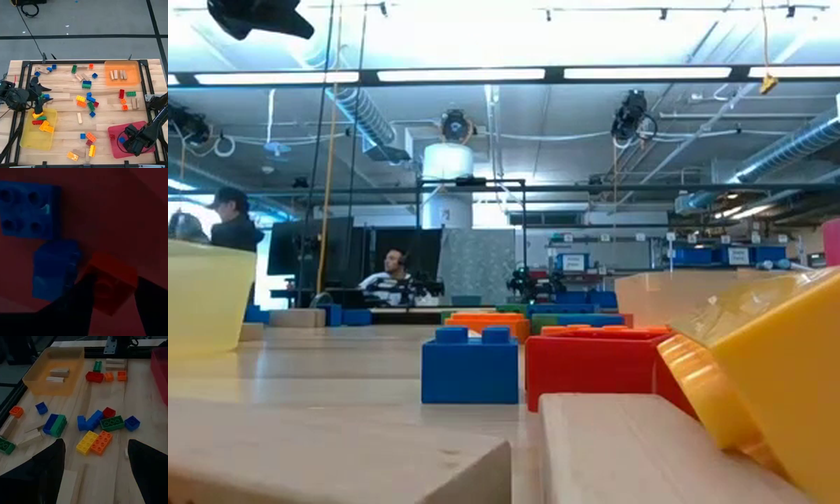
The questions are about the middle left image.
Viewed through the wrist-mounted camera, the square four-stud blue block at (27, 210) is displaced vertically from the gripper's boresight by 2 inches up.
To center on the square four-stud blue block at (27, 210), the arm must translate left.
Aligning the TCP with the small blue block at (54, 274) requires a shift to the left.
